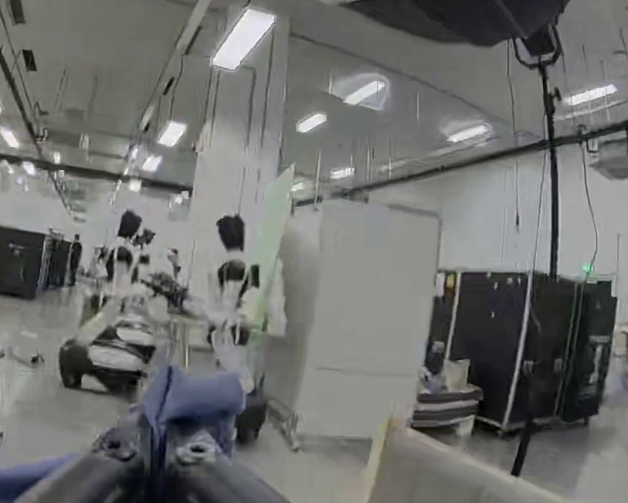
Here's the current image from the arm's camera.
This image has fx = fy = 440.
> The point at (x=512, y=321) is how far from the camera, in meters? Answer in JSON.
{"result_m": 3.77}
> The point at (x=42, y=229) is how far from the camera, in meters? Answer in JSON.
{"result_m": 6.70}
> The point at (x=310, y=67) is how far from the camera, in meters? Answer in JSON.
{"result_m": 6.89}
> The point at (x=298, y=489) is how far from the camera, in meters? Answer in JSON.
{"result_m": 2.26}
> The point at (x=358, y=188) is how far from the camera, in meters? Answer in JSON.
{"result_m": 7.94}
